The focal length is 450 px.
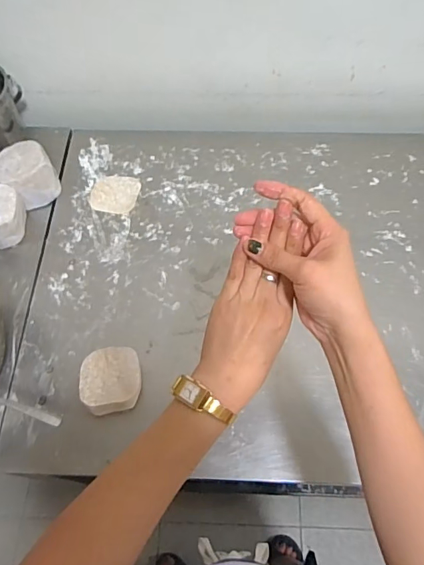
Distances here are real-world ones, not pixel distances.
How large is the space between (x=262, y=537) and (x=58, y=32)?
4.182 ft

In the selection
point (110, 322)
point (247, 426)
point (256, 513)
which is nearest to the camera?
point (247, 426)

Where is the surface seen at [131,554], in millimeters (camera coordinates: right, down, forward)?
(-61, 206, 332)

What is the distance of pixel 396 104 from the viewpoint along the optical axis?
31.91 inches

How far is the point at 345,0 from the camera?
0.715 meters

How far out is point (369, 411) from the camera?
13.45 inches

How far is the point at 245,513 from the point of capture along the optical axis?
124.2 centimetres

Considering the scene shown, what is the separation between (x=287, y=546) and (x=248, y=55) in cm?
118.6

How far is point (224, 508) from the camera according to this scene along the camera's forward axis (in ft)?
4.093

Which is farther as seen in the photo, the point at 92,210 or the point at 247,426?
the point at 92,210

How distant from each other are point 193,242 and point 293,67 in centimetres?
35.8

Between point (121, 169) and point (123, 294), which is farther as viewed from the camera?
point (121, 169)

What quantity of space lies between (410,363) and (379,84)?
489mm

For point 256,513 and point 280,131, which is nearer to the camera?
point 280,131

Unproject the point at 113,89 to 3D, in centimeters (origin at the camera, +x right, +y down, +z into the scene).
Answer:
(-18.0, -35.1, 83.9)

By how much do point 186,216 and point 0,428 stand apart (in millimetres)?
425

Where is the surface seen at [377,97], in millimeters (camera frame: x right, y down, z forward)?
(294, -328, 806)

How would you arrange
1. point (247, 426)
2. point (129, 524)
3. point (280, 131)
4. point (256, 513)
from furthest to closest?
point (256, 513) → point (280, 131) → point (247, 426) → point (129, 524)

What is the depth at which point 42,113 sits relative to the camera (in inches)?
34.00

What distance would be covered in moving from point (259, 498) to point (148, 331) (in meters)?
0.824

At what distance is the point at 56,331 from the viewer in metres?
0.670

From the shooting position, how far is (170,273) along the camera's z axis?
2.344 feet

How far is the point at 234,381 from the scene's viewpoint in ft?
1.195
